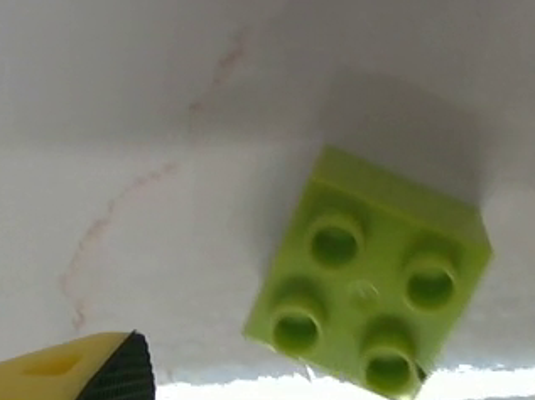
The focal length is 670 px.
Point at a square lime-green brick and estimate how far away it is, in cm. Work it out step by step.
Pixel: (378, 264)
Opposite edges: (332, 372), (414, 183)
Apparent size = √((414 - 332)² + (372 - 183)²) = 206 px
Real size ≈ 3.5 cm
Distance from the camera = focal length · real size / apparent size = 670 · 3.5 / 206 = 11.4 cm
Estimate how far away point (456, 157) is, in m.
0.120
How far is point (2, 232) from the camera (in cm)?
13.2
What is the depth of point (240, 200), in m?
0.125
